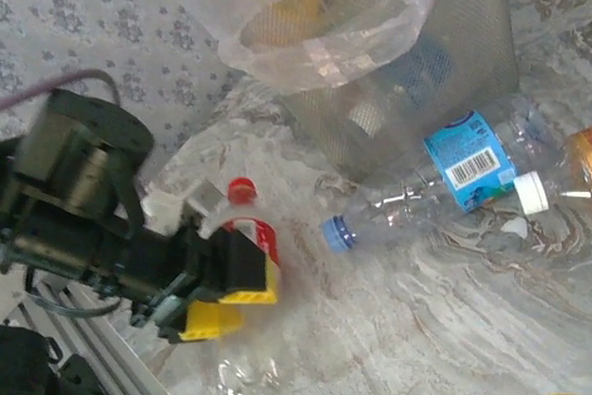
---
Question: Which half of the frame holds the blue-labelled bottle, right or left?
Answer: Right

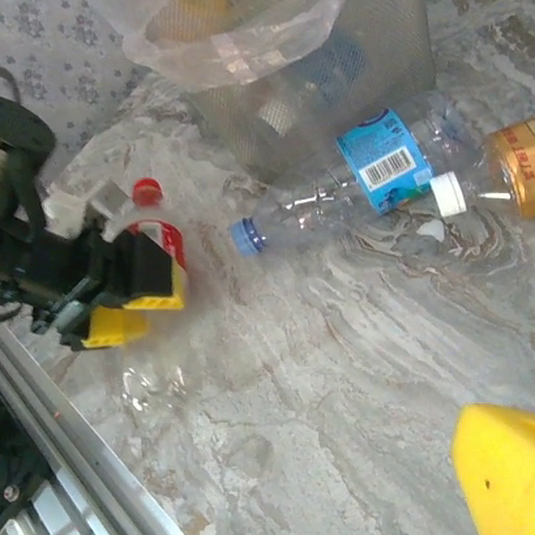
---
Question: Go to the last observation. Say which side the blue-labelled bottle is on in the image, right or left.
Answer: Right

